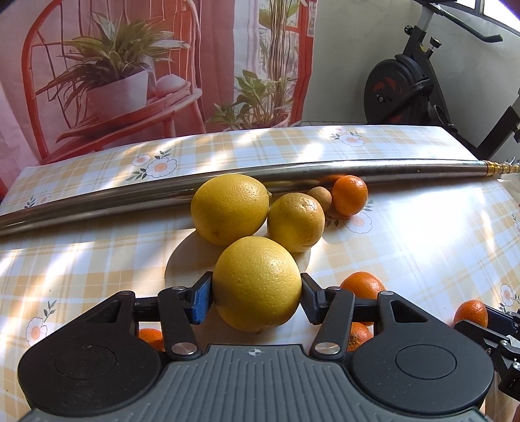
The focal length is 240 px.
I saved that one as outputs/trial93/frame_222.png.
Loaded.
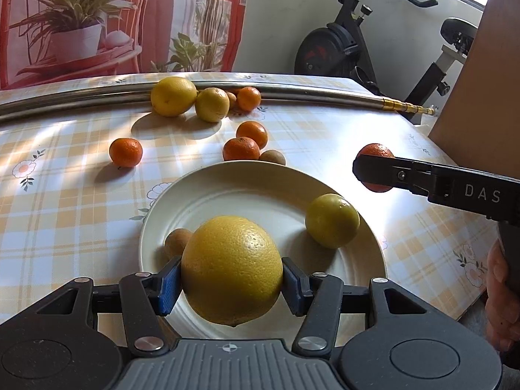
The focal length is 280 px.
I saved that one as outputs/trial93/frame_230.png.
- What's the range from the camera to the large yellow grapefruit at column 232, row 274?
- ~112 mm
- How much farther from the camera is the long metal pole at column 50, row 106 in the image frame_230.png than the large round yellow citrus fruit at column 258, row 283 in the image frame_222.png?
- 199 mm
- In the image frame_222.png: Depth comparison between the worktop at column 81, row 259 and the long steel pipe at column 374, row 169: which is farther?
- The long steel pipe
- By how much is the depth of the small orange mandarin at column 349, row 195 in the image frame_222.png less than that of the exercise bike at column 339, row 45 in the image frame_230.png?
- 865 mm
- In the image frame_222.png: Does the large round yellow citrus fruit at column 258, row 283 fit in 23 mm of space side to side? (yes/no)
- No
